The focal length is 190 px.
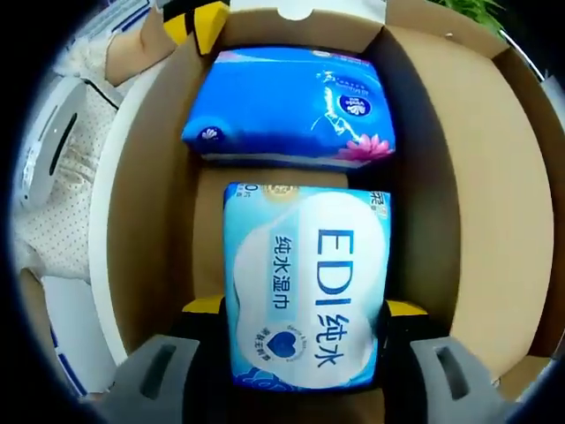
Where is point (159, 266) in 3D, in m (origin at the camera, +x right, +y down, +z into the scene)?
(-0.086, 0.031, 0.089)

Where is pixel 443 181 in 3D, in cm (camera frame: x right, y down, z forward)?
(6.9, -1.6, 6.7)

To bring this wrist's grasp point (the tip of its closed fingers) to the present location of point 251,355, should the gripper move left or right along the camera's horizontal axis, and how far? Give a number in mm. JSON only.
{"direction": "left", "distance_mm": 35}

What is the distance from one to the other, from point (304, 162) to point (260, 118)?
45mm

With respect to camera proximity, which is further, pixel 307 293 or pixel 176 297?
pixel 176 297

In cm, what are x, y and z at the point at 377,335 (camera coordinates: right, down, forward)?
(4.4, 6.6, 8.0)

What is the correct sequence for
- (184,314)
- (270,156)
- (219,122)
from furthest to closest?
1. (270,156)
2. (219,122)
3. (184,314)

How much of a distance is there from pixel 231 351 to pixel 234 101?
141mm

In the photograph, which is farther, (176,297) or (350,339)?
(176,297)

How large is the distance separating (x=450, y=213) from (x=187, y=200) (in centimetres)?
16.8

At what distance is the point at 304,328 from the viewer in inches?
2.98

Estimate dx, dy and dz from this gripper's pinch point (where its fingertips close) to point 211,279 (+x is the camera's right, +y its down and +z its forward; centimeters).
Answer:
(-8.0, -0.4, 0.4)

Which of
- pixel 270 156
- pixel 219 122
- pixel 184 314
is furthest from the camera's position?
pixel 270 156

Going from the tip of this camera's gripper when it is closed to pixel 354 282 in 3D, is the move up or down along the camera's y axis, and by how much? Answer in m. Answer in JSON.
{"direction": "up", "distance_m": 0.024}

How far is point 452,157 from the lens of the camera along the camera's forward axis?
61 millimetres

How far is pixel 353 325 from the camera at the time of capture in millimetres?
79

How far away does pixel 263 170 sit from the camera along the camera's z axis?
146 mm

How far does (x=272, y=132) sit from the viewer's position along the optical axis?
0.095 m

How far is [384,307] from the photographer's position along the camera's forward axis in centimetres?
8.4

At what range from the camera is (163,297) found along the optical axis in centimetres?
8.9

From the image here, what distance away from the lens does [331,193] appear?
0.087 meters

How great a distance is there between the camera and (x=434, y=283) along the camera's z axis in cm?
6.8

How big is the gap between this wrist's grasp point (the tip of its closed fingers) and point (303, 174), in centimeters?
9.1

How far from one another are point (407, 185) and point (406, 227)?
0.083 feet

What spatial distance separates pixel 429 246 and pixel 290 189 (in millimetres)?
77

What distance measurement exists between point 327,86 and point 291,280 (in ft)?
0.370
